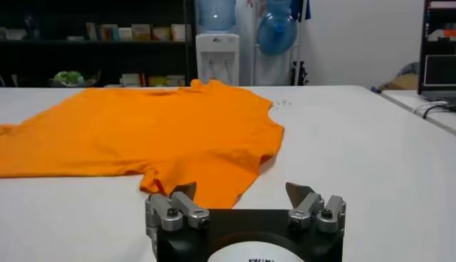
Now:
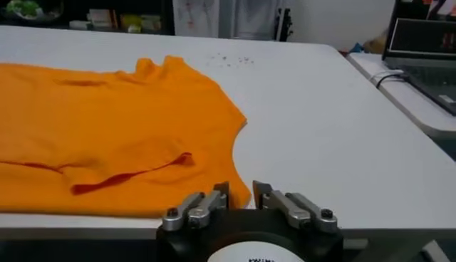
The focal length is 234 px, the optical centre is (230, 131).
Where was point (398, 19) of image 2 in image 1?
[427, 56]
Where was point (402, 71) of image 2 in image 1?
[445, 102]
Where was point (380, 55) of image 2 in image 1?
[414, 91]
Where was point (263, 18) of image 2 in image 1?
[279, 70]
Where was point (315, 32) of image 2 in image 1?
[330, 80]
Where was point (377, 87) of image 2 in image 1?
[424, 118]
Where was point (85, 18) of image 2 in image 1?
[118, 82]
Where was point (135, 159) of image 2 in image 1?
[206, 196]
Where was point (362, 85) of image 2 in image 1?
[407, 118]
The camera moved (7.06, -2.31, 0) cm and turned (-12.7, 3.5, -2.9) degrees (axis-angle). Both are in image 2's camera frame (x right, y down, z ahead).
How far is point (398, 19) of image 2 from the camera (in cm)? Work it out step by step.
Same point in image 1: (427, 56)
Lens distortion: small
With the camera's turn undone = (427, 56) rotated by (12.7, -3.5, 2.9) degrees = (426, 10)
Disparity in x = 426 − 398 = 28 px
Pixels from centre = 426 − 230 = 196 px
Depth = (focal length × move right − pixels from centre × move ahead) / disparity = (234 × 7.06 − 196 × 0) / 28 = (1652.04 − 0) / 28 = 1652.04 / 28 = 59.0 cm
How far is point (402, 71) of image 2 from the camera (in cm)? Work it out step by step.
Same point in image 1: (445, 102)
Lens distortion: small
With the camera's turn undone = (445, 102) rotated by (12.7, -3.5, 2.9) degrees = (432, 61)
Disparity in x = 432 − 402 = 30 px
Pixels from centre = 432 − 230 = 202 px
Depth = (focal length × move right − pixels from centre × move ahead) / disparity = (234 × 7.06 − 202 × 0) / 30 = (1652.04 − 0) / 30 = 1652.04 / 30 = 55.1 cm
